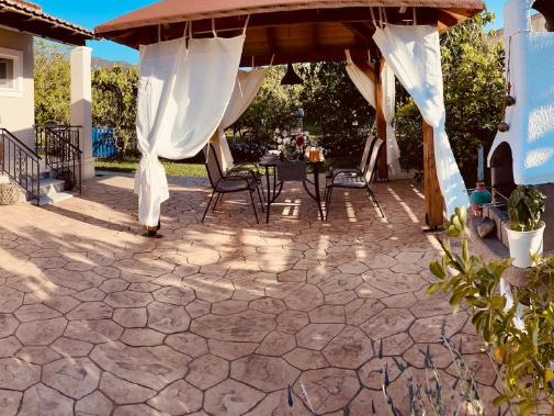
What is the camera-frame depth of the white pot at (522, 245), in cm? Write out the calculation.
Opposite edges: (543, 222), (512, 265)
Physical size parallel to the image plane: about 33.1 cm
Apparent size = sqrt((543 - 512)^2 + (265 - 222)^2) = 53 px
Focal length: about 550 px
Distance from the camera = focal length * physical size / apparent size = 550 * 33.1 / 53 = 343.5 cm
